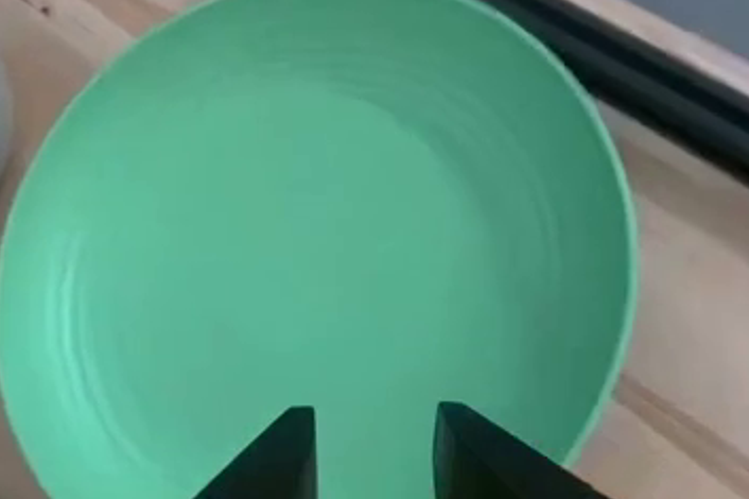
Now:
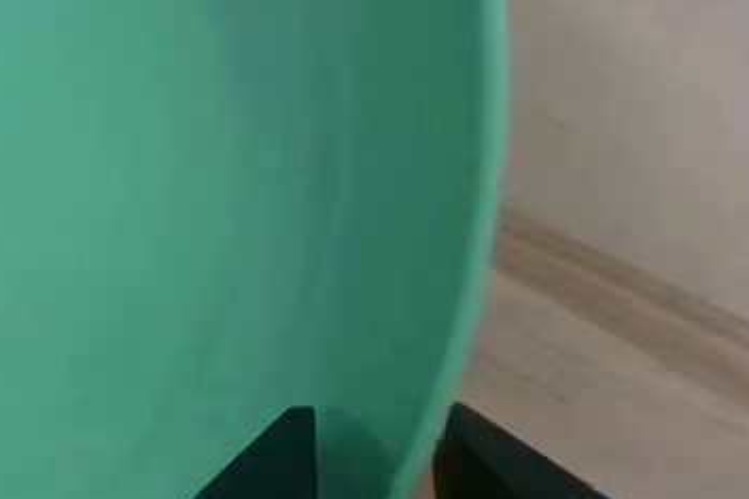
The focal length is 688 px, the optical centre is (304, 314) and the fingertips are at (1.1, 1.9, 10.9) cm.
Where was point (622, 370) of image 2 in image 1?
[672, 459]
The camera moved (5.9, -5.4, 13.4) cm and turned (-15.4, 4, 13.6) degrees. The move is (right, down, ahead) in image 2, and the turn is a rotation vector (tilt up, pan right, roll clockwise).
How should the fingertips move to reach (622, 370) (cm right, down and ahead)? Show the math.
In image 1: (672, 459)
Lens distortion: small
Without the rotation = (672, 459) rotated by (15.4, -4, -13.6) degrees = (613, 191)
Disparity in y = 191 - 370 = -179 px
Pixels from centre = 191 - 314 = -123 px
Depth = (focal length * move down - pixels from centre * move ahead) / disparity = (688 * (-5.4) - (-123) * 13.4) / (-179) = (-3715.2 - (-1648.2)) / (-179) = -2067 / (-179) = 11.5 cm
Right of the camera = (x - centre x) * depth / focal length = (622 - 304) * 11.5 / 688 = 5.3 cm
Down from the camera = (y - centre y) * depth / focal length = (370 - 314) * 11.5 / 688 = 0.9 cm
From the fingertips = (right, down, depth) - fingertips = (5.3, 0.9, 11.5) - (1.1, 1.9, 10.9) = (4.2, -1.0, 0.6) cm
Between the fingers? maybe
